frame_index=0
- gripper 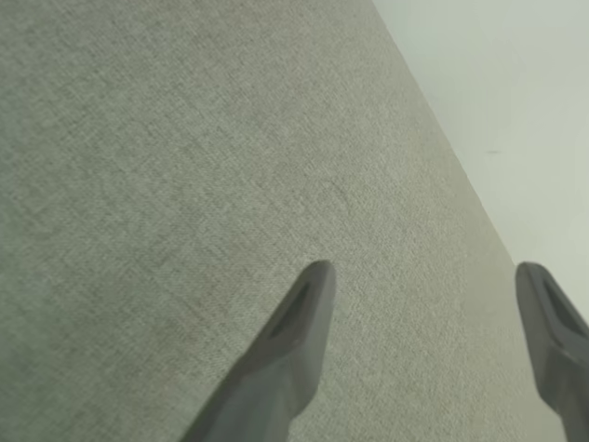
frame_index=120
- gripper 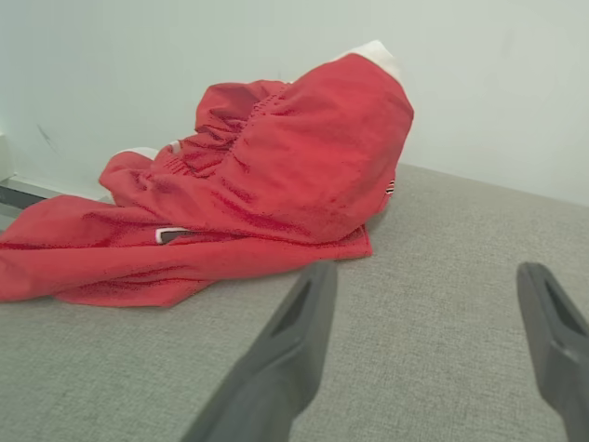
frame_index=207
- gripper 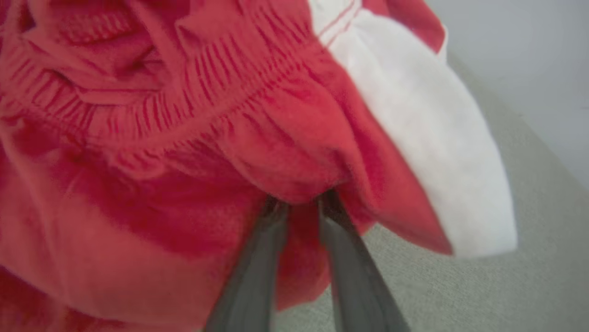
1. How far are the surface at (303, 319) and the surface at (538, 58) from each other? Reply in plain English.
Measured point to point, the surface at (303, 319) and the surface at (538, 58) are 470 mm apart.
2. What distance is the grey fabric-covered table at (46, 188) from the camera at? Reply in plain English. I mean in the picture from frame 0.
The distance from the camera to the grey fabric-covered table at (46, 188) comes out to 145 mm.
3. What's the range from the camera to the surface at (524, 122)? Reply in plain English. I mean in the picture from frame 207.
The scene depth at the surface at (524, 122) is 238 mm.
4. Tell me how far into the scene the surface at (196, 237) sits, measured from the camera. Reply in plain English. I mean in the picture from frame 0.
From where the picture was taken, the surface at (196, 237) is about 170 mm away.
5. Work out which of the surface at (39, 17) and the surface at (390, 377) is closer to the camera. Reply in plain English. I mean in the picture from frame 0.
Of the surface at (39, 17) and the surface at (390, 377), the one in front from the camera's view is the surface at (39, 17).
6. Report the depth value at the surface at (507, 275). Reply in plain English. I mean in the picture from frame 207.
The z-distance from the camera to the surface at (507, 275) is 172 mm.
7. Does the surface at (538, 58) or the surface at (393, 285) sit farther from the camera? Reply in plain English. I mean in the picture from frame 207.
Seen from the camera, of the surface at (538, 58) and the surface at (393, 285) the further one is the surface at (538, 58).
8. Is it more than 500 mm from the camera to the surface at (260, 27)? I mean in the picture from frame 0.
no
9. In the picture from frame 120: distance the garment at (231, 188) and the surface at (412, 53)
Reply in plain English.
The straight-line distance between the garment at (231, 188) and the surface at (412, 53) is 440 mm.
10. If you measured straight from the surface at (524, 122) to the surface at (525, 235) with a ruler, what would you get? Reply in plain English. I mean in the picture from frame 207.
The distance of the surface at (524, 122) from the surface at (525, 235) is about 133 mm.
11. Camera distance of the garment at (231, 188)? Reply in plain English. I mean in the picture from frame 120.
From where the picture was taken, the garment at (231, 188) is about 308 mm away.
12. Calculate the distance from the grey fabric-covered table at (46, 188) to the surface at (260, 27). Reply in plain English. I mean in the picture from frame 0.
The distance from the grey fabric-covered table at (46, 188) to the surface at (260, 27) is 130 mm.
